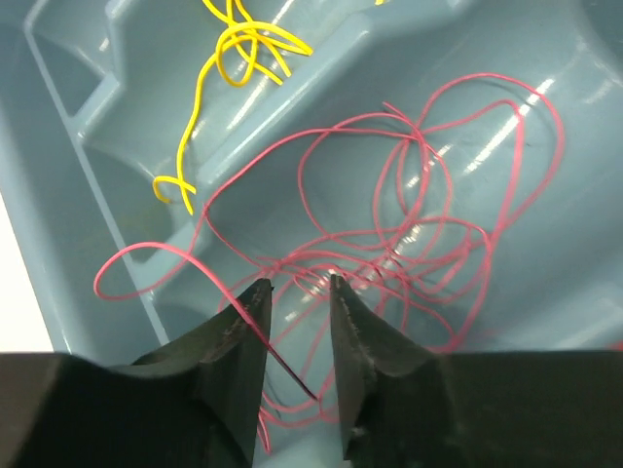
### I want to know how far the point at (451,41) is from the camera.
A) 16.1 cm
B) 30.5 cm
A

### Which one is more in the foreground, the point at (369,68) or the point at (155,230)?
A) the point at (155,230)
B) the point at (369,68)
B

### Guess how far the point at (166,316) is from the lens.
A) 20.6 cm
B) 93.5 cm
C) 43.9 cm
A

